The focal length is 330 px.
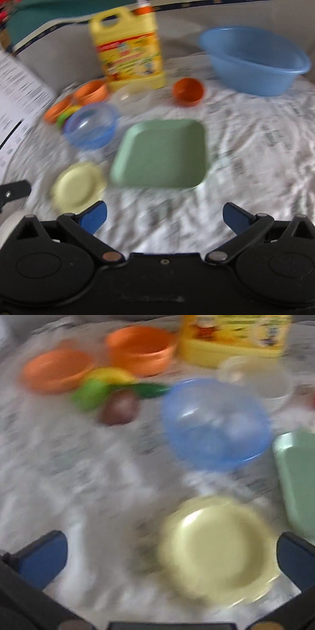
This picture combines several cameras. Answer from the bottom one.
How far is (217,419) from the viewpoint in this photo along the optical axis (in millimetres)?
368

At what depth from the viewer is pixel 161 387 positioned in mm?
392

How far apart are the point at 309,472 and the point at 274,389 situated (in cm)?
12.5

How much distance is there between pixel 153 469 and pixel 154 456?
0.017 metres

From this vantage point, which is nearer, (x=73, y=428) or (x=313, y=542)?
(x=313, y=542)

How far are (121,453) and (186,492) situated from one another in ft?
0.267

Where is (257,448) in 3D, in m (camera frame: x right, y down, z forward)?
(0.094, -0.022, 0.296)

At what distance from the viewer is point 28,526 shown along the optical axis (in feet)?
0.900

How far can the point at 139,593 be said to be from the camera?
0.235m

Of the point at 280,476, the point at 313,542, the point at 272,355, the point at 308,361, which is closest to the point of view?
the point at 313,542

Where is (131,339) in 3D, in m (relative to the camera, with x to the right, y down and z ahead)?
(-0.040, -0.197, 0.459)

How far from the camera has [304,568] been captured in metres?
0.111

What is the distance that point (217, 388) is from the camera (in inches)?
13.00

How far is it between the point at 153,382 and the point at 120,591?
10.77 inches

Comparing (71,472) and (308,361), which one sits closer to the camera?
(71,472)

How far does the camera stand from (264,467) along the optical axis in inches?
12.85

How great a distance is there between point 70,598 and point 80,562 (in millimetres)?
32

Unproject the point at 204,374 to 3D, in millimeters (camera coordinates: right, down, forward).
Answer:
(65, -135, 436)

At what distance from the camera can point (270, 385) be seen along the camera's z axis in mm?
391

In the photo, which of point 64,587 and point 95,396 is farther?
point 95,396

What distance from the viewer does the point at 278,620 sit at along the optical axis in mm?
65

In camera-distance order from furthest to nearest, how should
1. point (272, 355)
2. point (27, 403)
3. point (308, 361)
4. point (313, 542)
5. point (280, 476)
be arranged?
point (308, 361) → point (272, 355) → point (27, 403) → point (280, 476) → point (313, 542)

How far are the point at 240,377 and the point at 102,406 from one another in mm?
176
